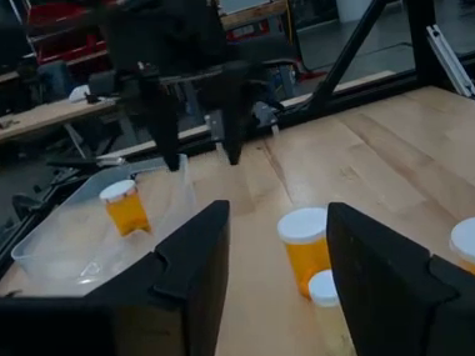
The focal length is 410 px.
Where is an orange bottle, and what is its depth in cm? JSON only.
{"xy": [308, 251], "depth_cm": 31.8}
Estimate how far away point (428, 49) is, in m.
0.73
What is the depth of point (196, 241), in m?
0.08
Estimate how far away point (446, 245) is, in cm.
36.4
